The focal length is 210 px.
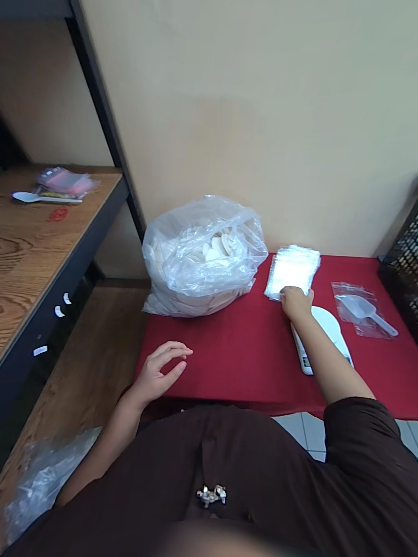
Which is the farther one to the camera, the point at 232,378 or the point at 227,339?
the point at 227,339

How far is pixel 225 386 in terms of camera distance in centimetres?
51.0

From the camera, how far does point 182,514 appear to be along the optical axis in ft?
0.58

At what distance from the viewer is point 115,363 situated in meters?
0.71

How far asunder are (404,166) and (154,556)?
855 mm

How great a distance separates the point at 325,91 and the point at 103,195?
69.0cm

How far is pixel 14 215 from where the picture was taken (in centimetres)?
42.3

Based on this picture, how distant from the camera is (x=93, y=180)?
0.48 m

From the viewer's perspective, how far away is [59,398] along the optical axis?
0.64 meters

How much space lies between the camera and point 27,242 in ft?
1.22

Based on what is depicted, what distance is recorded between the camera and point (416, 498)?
178 mm

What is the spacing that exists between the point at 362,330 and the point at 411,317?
0.461 feet

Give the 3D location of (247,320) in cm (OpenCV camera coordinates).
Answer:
(11.3, 12.3, 59.7)

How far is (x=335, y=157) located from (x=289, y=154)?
149mm

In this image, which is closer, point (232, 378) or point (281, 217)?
point (232, 378)

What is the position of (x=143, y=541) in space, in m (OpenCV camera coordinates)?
(-0.051, 0.206, 0.161)

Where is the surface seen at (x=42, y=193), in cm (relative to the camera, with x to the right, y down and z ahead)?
(-37.5, -19.1, 46.2)

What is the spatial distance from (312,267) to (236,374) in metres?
0.42

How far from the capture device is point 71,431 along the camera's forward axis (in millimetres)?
582

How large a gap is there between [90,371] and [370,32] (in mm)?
1202

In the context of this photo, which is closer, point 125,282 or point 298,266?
point 298,266

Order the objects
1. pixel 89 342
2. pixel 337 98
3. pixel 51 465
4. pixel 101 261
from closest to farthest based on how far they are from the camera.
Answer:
pixel 51 465, pixel 337 98, pixel 89 342, pixel 101 261

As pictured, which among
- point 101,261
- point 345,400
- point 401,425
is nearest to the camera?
point 345,400
